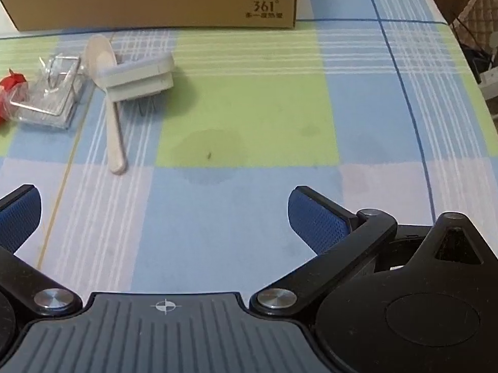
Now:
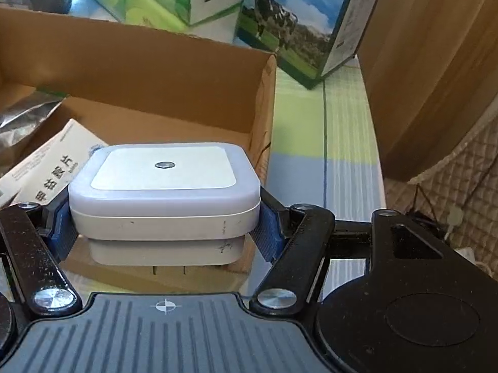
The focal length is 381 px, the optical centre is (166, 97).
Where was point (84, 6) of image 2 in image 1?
out of view
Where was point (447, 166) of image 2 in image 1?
[477, 3]
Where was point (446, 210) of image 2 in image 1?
[487, 41]
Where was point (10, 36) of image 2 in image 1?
out of view
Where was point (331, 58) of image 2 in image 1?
out of view
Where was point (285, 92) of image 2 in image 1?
out of view
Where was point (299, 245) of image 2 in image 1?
on the gripper
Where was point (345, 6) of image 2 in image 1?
out of view
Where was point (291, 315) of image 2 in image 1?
on the gripper
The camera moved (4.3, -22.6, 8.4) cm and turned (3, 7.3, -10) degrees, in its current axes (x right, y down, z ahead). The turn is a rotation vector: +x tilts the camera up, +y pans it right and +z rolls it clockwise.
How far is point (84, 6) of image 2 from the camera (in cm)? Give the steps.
Match in image 1: out of view, so can't triangulate
Estimated depth: about 60.8 cm
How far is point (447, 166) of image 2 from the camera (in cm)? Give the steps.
Match in image 1: (477, 3)
Lens distortion: too large to triangulate
Estimated depth: about 69.6 cm
